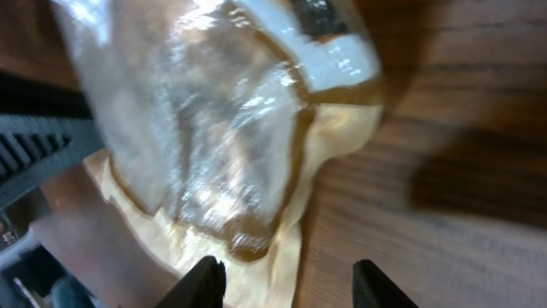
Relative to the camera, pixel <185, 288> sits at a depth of 0.074 metres.
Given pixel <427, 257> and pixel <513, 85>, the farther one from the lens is pixel <427, 257>.
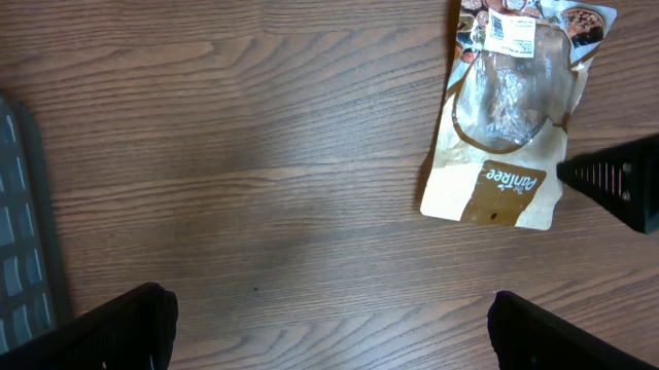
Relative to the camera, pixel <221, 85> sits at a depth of 0.312 metres.
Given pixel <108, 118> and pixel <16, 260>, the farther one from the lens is pixel <108, 118>.
